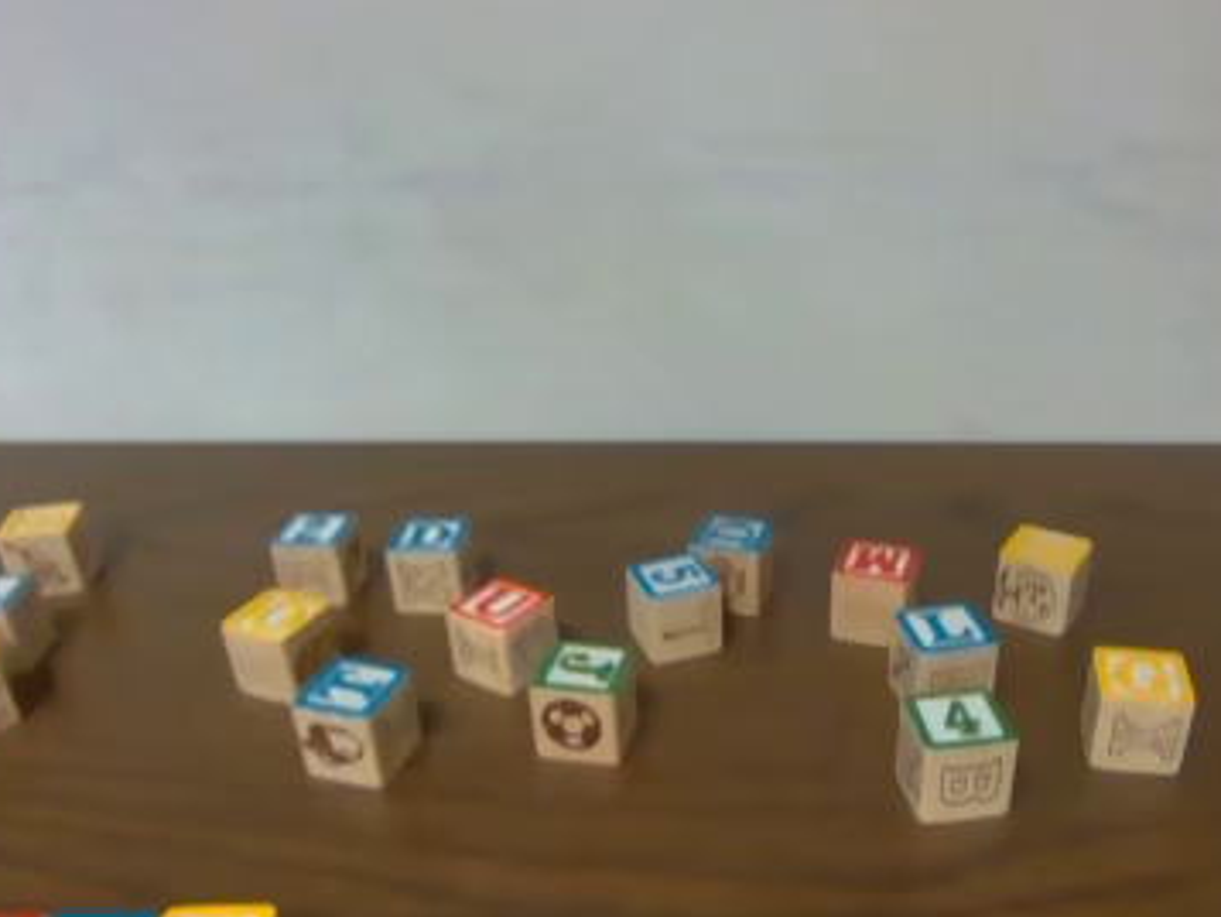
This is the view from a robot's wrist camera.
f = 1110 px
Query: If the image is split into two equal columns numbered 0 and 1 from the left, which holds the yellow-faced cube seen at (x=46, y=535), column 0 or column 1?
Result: column 0
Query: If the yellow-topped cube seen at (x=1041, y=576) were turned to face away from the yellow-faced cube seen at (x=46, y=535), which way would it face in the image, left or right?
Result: right
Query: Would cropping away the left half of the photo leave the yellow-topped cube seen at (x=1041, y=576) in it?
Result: yes
